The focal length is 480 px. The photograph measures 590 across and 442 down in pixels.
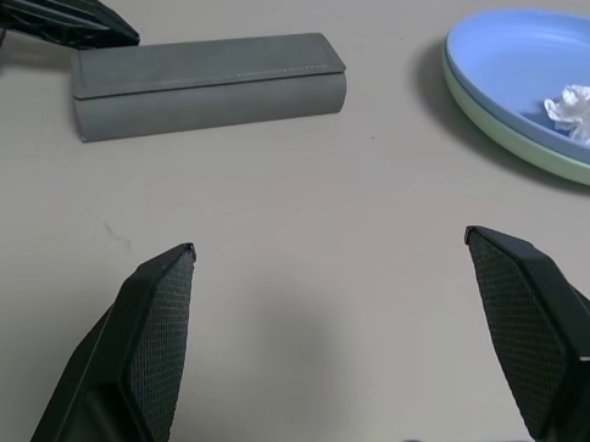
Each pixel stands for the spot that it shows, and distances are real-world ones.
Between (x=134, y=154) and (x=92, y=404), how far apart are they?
0.207 meters

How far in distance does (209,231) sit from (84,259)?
5.9cm

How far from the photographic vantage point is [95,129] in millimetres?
262

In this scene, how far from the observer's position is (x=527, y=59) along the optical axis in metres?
0.372

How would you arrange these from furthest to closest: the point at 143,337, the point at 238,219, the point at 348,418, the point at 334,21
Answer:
the point at 334,21 > the point at 238,219 > the point at 348,418 > the point at 143,337

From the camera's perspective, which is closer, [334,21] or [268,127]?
[268,127]

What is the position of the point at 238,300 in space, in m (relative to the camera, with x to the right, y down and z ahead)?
(-0.026, 0.036, 0.215)

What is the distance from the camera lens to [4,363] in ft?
0.598

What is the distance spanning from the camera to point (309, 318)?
0.702 ft

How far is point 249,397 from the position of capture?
187 millimetres

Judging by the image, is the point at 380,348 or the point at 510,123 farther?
the point at 510,123

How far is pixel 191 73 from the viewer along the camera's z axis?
274mm

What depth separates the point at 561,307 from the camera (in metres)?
0.085

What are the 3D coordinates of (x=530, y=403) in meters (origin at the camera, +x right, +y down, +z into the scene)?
(0.045, 0.035, 0.090)

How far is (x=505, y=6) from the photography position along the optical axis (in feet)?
1.510

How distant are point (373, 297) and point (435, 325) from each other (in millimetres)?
31

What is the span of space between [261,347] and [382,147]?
0.506 ft

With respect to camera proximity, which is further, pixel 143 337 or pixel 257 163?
pixel 257 163

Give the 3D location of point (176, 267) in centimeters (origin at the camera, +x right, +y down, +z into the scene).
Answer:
(-2.8, 1.1, 11.4)

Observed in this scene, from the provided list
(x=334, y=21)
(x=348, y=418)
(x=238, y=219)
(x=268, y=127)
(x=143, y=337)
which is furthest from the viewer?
(x=334, y=21)

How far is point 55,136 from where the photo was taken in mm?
268

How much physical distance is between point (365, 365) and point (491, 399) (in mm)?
55
